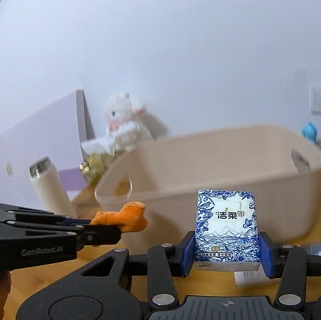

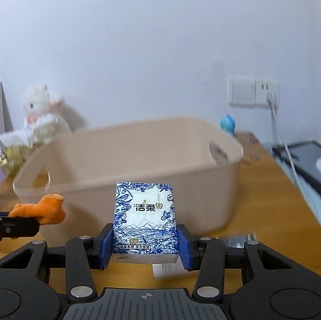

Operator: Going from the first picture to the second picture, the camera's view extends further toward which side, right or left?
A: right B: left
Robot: A
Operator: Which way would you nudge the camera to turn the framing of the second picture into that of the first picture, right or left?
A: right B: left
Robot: B
